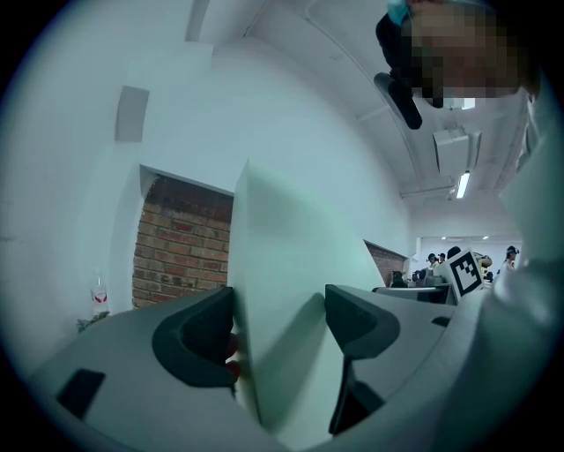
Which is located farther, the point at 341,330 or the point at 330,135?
the point at 330,135

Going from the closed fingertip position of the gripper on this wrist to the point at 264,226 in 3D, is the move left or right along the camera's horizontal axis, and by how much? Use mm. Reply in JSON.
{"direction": "left", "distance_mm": 21}

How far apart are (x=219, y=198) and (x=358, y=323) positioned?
79.3 cm

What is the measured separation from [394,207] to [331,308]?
3.083m

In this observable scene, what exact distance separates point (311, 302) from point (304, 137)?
1.097m

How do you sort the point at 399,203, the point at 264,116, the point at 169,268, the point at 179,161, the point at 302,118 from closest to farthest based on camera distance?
the point at 179,161 → the point at 169,268 → the point at 264,116 → the point at 302,118 → the point at 399,203

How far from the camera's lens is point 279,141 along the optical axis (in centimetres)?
77.5

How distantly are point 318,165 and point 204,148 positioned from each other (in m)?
0.790

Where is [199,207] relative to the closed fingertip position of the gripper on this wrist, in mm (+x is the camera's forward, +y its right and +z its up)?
(547, -452, 142)

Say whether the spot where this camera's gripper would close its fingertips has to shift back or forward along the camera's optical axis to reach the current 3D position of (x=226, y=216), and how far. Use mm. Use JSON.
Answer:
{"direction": "forward", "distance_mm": 624}

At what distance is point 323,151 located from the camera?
40.10 inches

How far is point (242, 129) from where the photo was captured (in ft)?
2.096

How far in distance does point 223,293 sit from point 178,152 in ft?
2.260

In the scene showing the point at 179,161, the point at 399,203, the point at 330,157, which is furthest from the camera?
the point at 399,203

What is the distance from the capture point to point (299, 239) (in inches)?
4.23

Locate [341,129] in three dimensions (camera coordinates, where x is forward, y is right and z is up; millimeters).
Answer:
(1235, 672, 1062)

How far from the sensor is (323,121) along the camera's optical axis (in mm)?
1067

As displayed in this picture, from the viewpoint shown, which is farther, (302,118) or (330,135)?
(330,135)

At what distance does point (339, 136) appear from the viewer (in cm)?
119.8

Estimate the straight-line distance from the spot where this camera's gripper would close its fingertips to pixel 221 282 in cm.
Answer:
74.6

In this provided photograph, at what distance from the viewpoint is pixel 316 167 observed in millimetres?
955

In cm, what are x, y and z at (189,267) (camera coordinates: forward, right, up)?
(61.6, -49.0, -23.0)

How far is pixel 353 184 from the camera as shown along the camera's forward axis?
1.265 metres

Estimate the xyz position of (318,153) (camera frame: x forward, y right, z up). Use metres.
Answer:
(0.978, 0.299, 0.571)

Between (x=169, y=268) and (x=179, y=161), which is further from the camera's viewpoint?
(x=169, y=268)

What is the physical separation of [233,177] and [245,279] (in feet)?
2.100

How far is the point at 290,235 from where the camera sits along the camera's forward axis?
0.106 meters
